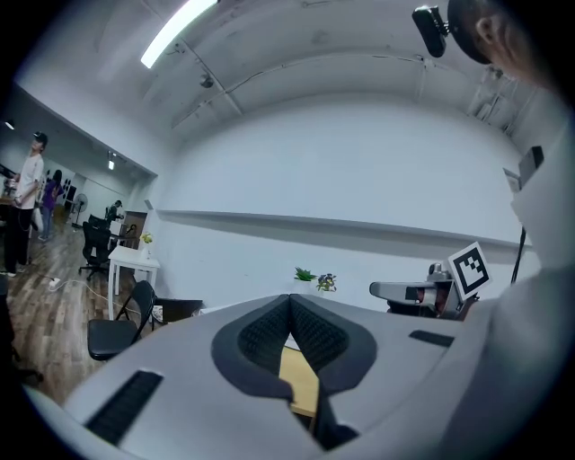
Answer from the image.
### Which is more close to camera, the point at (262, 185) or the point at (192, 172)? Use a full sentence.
In this photo, of the point at (262, 185) and the point at (192, 172), the one closer to the camera is the point at (262, 185).

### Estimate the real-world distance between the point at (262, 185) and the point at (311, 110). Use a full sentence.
A string stretched from the point at (262, 185) to the point at (311, 110) would measure 97.8cm.

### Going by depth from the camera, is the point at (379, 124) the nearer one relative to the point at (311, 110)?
Yes.

